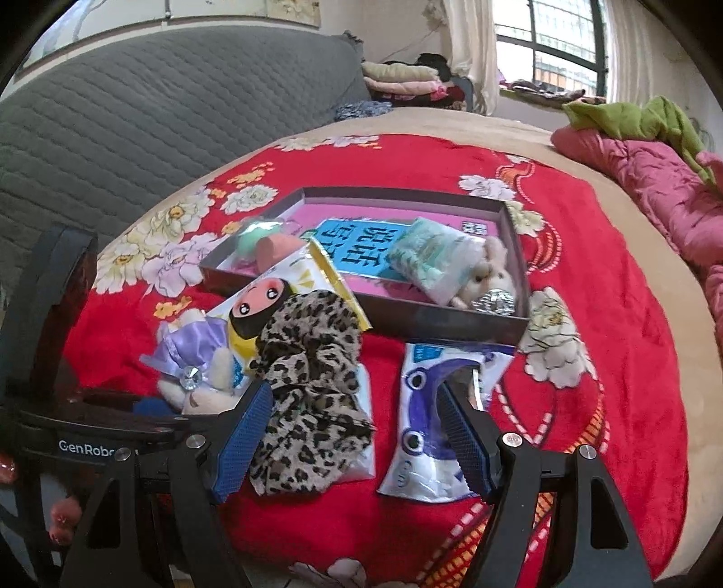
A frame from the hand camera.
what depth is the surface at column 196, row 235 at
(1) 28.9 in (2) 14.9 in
(2)
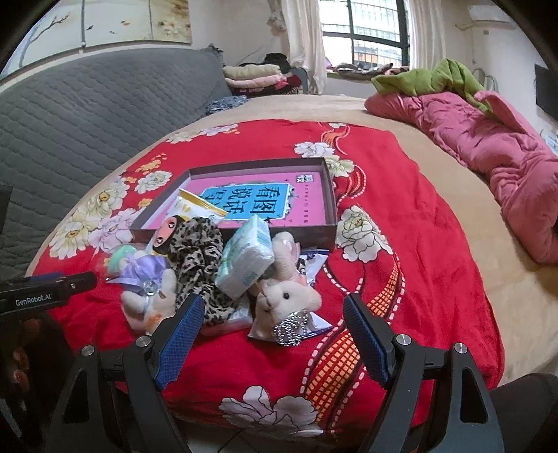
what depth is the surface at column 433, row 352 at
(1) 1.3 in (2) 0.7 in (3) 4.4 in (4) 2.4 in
(4)
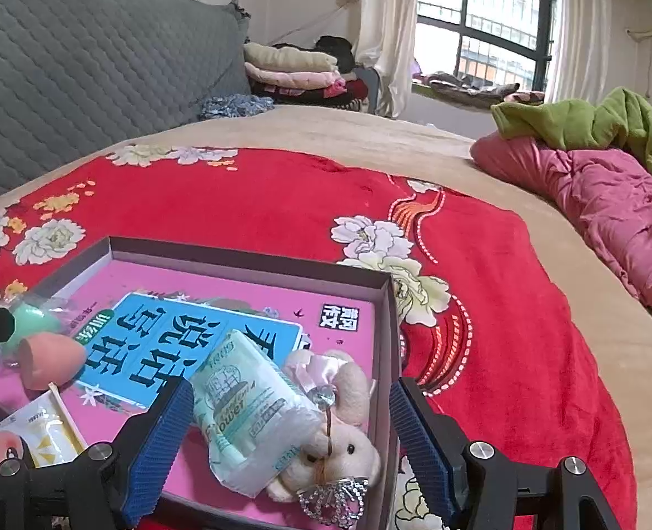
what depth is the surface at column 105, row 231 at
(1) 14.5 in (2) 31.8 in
(1)
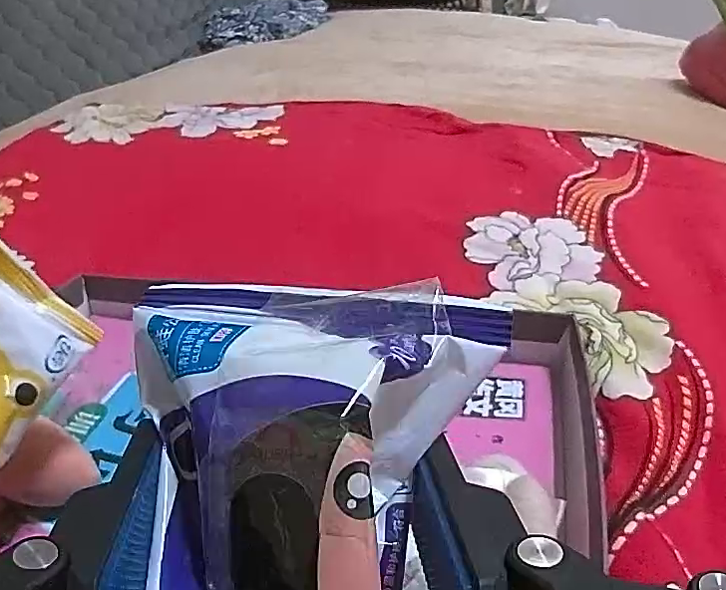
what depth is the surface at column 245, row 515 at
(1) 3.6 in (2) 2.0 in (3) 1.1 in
(1)
